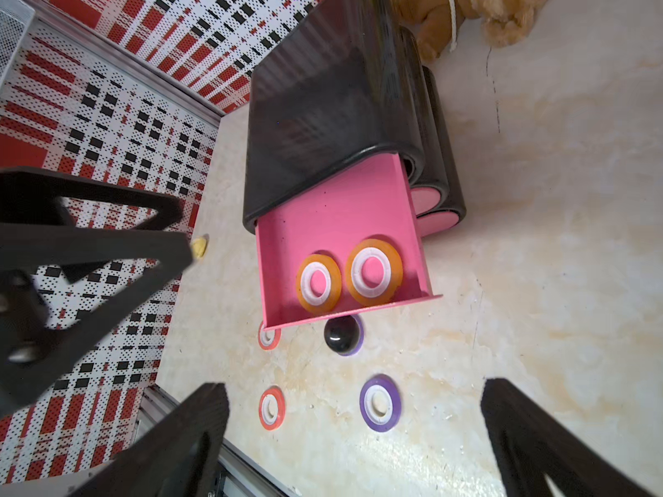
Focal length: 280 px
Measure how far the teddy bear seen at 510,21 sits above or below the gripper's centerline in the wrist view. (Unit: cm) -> 16.3cm up.
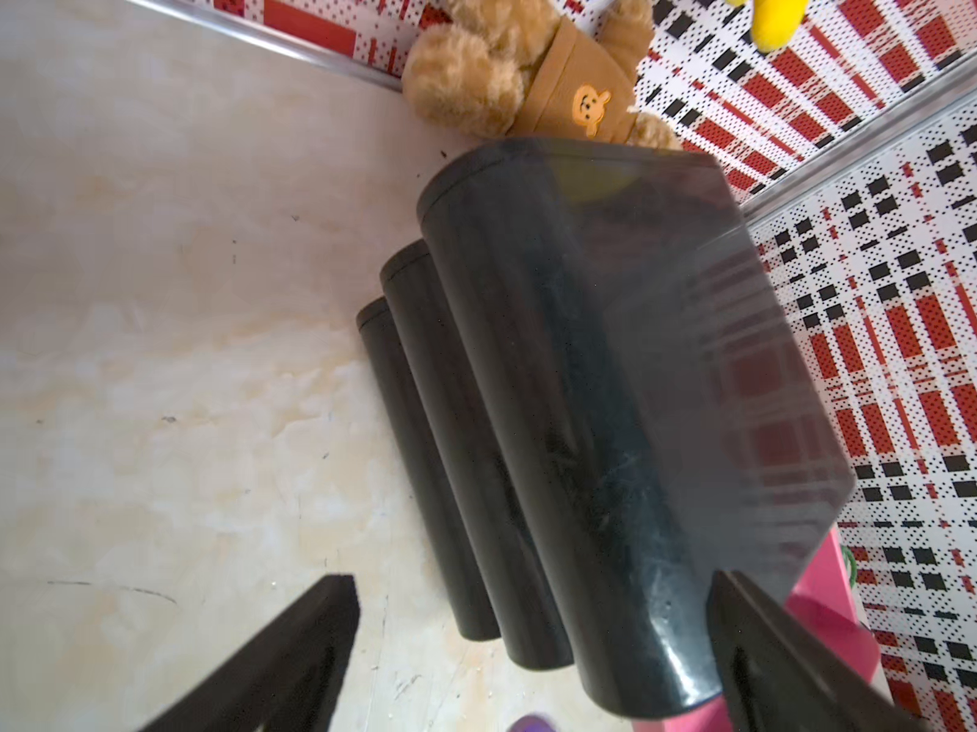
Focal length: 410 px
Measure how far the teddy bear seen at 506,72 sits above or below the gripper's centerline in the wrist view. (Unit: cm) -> 13.3cm up.
